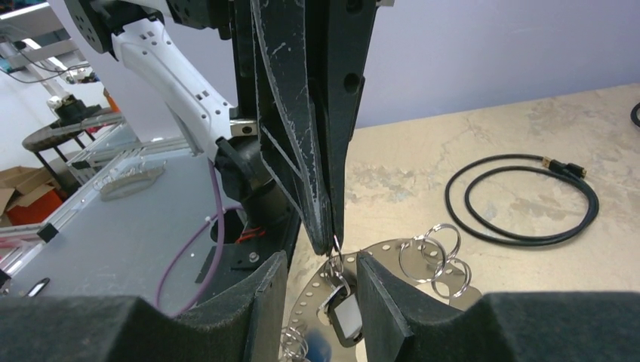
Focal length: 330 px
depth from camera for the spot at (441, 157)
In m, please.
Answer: 0.535
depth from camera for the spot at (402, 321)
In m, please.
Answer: 0.064
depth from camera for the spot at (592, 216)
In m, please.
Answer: 0.368
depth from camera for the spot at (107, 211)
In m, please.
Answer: 0.653
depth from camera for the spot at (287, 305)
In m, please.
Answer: 0.382
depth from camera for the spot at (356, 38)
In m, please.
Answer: 0.143
